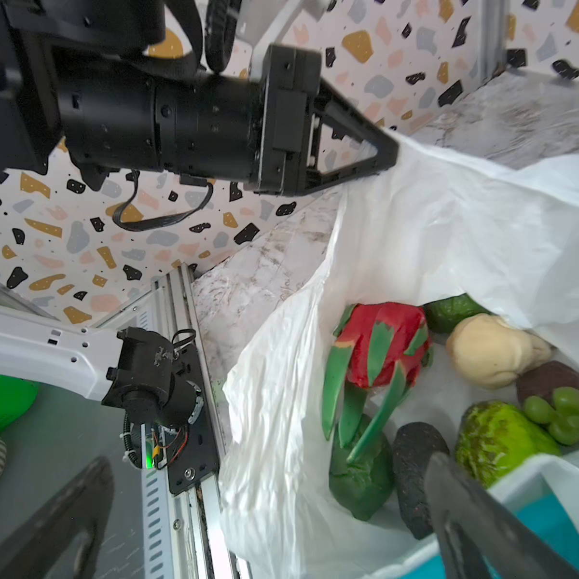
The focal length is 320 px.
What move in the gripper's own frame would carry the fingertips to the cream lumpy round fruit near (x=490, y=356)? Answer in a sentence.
Measured from the fingertips in the gripper frame, the cream lumpy round fruit near (x=490, y=356) lies 20.1 cm right, 9.6 cm down and 17.0 cm forward.
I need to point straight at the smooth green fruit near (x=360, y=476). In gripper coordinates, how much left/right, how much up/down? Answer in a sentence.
The sideways and vertical offset from the gripper's axis to the smooth green fruit near (x=360, y=476) is 8.2 cm right and 18.1 cm down.
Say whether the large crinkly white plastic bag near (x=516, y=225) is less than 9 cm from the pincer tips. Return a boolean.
False
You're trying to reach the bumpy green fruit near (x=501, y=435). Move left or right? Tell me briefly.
Looks like right.
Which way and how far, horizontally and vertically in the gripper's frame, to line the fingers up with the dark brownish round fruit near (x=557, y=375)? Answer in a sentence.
The alignment correction needed for the dark brownish round fruit near (x=557, y=375) in the end effector's frame is 23.8 cm right and 9.4 cm down.
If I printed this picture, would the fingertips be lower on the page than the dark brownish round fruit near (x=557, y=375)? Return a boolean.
True.
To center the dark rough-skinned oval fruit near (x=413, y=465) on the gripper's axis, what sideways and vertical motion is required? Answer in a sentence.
The in-plane displacement from the gripper axis to the dark rough-skinned oval fruit near (x=413, y=465) amounts to 12.5 cm right and 16.6 cm down.
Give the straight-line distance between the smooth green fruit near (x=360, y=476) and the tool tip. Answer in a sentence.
The fingertips are 23.4 cm from the smooth green fruit near (x=360, y=476).
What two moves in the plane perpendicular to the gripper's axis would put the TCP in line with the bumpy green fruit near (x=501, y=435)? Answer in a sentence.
The sideways and vertical offset from the gripper's axis to the bumpy green fruit near (x=501, y=435) is 18.0 cm right and 12.0 cm down.
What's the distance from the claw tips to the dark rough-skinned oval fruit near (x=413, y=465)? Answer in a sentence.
It's 24.0 cm.
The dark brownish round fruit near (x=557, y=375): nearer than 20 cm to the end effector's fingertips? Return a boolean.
False
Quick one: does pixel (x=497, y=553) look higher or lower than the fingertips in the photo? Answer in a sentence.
In the photo, pixel (x=497, y=553) appears lower than the fingertips.
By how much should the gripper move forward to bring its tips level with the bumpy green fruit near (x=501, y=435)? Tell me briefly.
11.0 cm from the fingertips.
